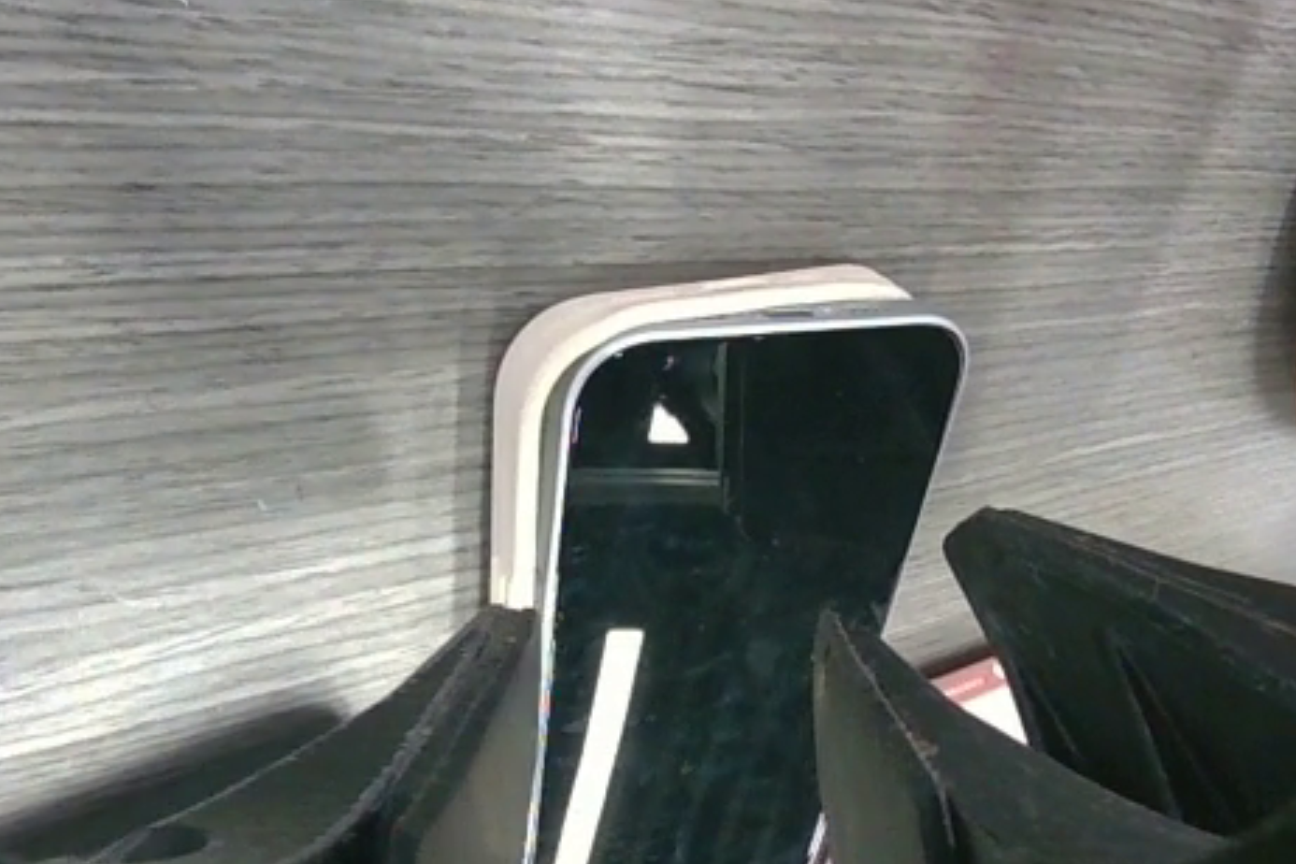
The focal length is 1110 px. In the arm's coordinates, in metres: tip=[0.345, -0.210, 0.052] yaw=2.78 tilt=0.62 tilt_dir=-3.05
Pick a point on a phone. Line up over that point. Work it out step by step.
Phone: pixel (730, 439)
Going straight down, the gripper lands at: (584, 533)
Offset right in the image ≈ 0.025 m
Offset up in the image ≈ 0.010 m
Image right, in the arm's axes = (cos(yaw), sin(yaw)) = (cos(2.78), sin(2.78)) = (-0.935, 0.354)
Image up, in the arm's axes = (-sin(yaw), cos(yaw)) = (-0.354, -0.935)
Move = offset right × image right + offset up × image up = 0.025 × (-0.935, 0.354) + 0.010 × (-0.354, -0.935) = (-0.027, -0.001) m
New position = tip + move = (0.345, -0.210) + (-0.027, -0.001) = (0.318, -0.211) m
Length of the move = √((-0.027)² + (-0.001)²) = 0.027 m
Lined up before the move (within 0.02 m)? 0.027 ≥ 0.02, so no
